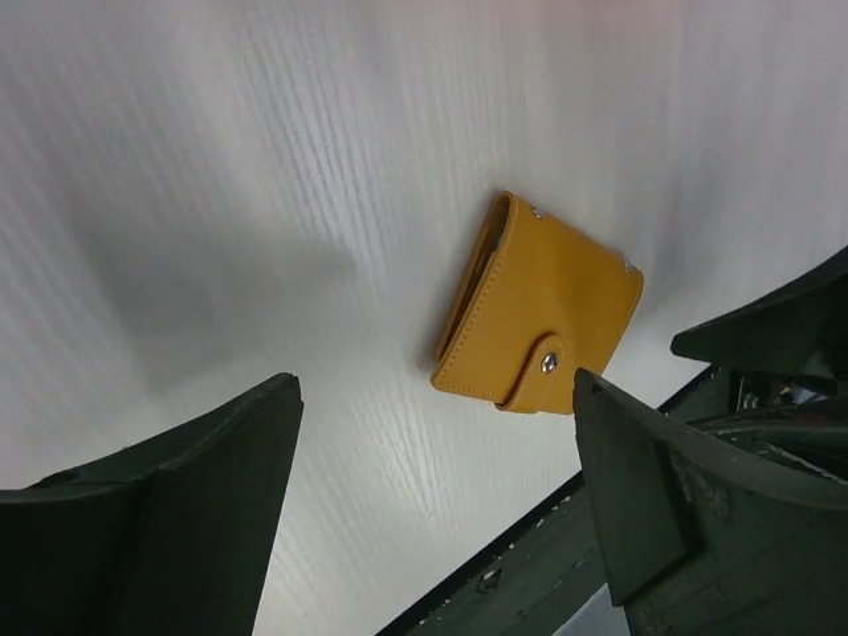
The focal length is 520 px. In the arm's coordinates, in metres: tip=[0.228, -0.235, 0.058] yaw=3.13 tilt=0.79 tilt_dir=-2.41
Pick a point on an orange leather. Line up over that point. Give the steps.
Orange leather: at (543, 290)
Spot straight below the gripper: (360, 336)
Gap right in the image ~ 0.077 m
Gap up in the image ~ 0.005 m
Image right, in the arm's axes = (cos(yaw), sin(yaw)) = (cos(3.13), sin(3.13)) = (-1.000, 0.012)
Image up, in the arm's axes = (-sin(yaw), cos(yaw)) = (-0.012, -1.000)
Move = gap right * image right + gap up * image up = 0.077 * (-1.000, 0.012) + 0.005 * (-0.012, -1.000) = (-0.077, -0.004) m
New position = tip + move = (0.228, -0.235) + (-0.077, -0.004) = (0.151, -0.239) m
Distance to move = sqrt((-0.077)**2 + (-0.004)**2) = 0.077 m
Lined up to begin with (within 0.02 m)? 0.077 >= 0.02, so no
